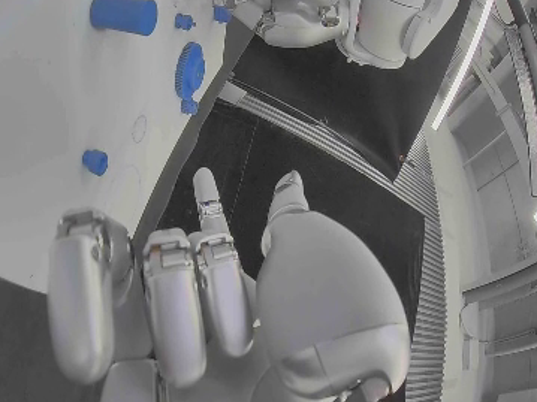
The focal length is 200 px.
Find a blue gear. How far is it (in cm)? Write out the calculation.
Position in the image: (192, 65)
Edges: (182, 112), (195, 44)
Size in pixels = sqrt((195 - 182)^2 + (112 - 44)^2) = 69 px
True size: about 7.8 cm
Distance from the camera = focal length * true size / size in pixels = 200 * 7.8 / 69 = 22.6 cm
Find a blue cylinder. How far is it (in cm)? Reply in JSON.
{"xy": [132, 14], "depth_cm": 7.0}
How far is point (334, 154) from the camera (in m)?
1.056
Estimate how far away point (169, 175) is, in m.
0.299
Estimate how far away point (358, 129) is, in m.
1.060
